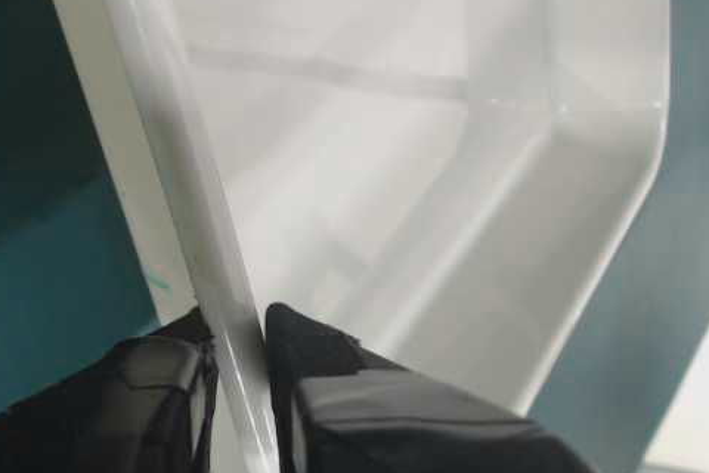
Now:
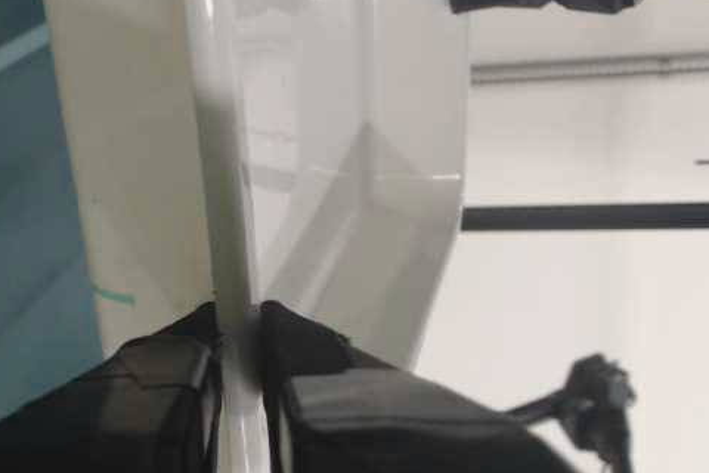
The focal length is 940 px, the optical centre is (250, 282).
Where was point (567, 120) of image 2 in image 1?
out of view
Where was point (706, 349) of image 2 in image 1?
out of view
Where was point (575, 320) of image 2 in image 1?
out of view
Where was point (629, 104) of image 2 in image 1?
out of view
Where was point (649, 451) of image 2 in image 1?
out of view
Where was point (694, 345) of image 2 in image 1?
out of view
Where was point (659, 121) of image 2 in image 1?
out of view
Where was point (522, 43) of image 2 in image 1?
out of view
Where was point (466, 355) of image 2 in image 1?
out of view
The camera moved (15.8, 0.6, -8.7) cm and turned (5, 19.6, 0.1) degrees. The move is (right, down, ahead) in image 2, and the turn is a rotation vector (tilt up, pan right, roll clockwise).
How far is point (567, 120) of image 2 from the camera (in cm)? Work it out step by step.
Same point in image 1: out of view, so can't triangulate
Depth ≈ 122.7 cm
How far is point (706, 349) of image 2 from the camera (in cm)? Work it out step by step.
Same point in image 1: out of view, so can't triangulate
Depth ≈ 130.8 cm
